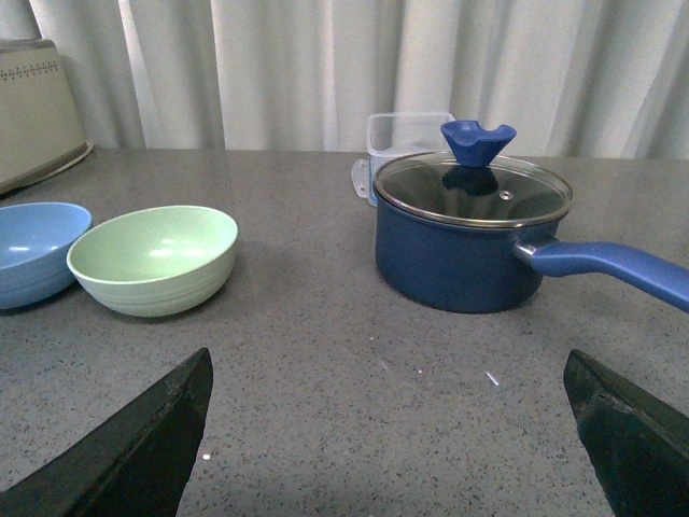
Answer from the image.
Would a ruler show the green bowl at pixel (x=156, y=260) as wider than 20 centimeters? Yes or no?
no
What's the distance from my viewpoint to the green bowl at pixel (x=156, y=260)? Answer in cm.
41.9 centimeters
